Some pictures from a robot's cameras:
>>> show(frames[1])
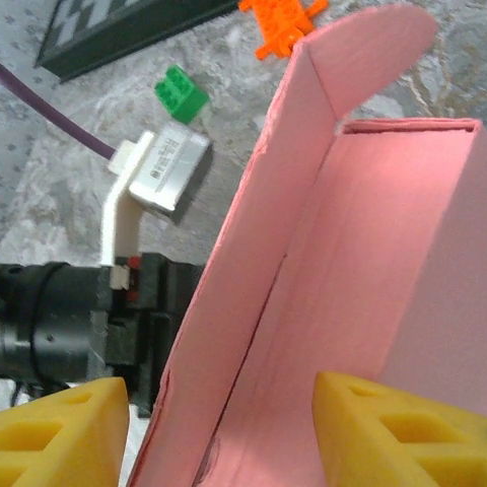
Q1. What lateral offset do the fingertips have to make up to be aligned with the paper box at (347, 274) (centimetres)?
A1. Right by 3.2 cm

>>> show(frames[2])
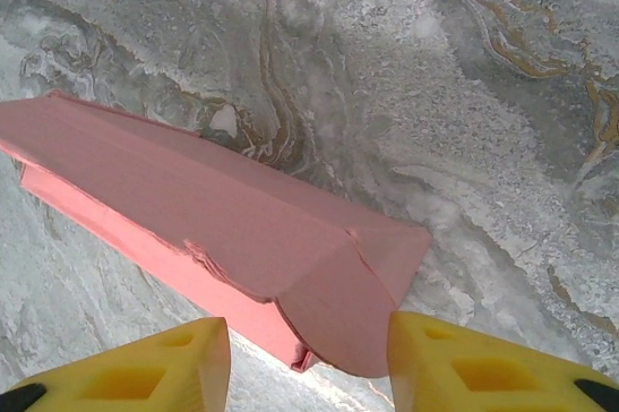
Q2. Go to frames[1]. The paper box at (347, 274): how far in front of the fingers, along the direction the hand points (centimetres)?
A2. 1.8 cm

